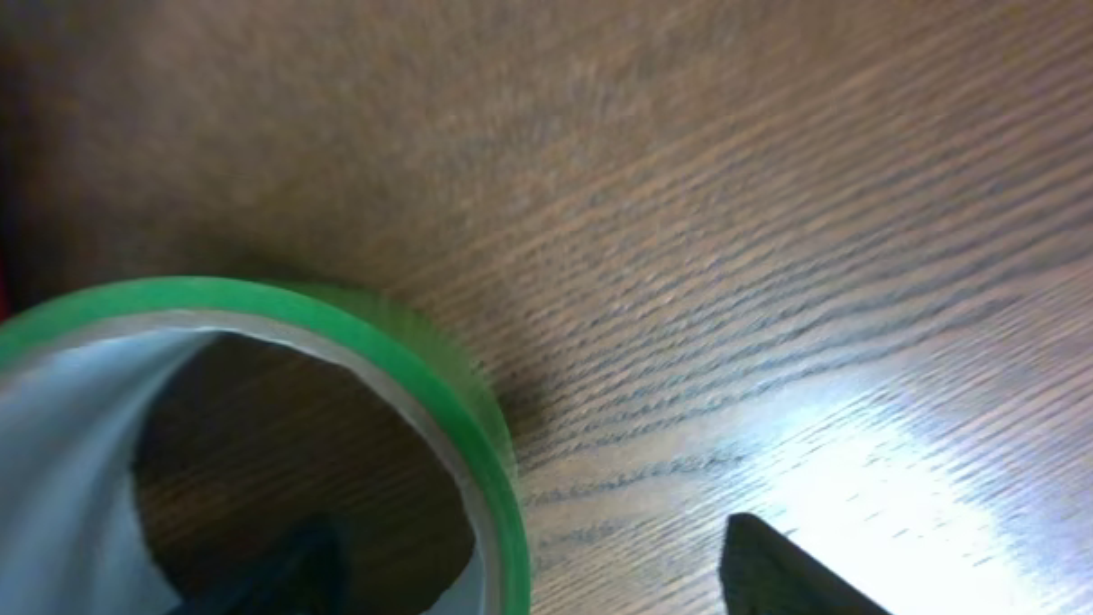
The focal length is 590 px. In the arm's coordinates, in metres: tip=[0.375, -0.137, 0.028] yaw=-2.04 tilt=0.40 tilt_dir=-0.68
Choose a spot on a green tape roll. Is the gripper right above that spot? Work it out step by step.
Green tape roll: at (69, 370)
Where the gripper would land: (534, 537)
Offset right in the picture ≈ -0.066 m
Offset up in the picture ≈ 0.028 m
Picture right, in the arm's axes = (cos(yaw), sin(yaw)) = (cos(-2.04), sin(-2.04)) = (-0.452, -0.892)
Picture up, in the arm's axes = (-sin(yaw), cos(yaw)) = (0.892, -0.452)
Move = offset right × picture right + offset up × picture up = -0.066 × (-0.452, -0.892) + 0.028 × (0.892, -0.452) = (0.055, 0.046) m
Goal = tip + move = (0.375, -0.137) + (0.055, 0.046) = (0.430, -0.091) m
Length of the move = √(0.055² + 0.046²) = 0.072 m
Lined up (within 0.02 m)? 0.072 ≥ 0.02, so no
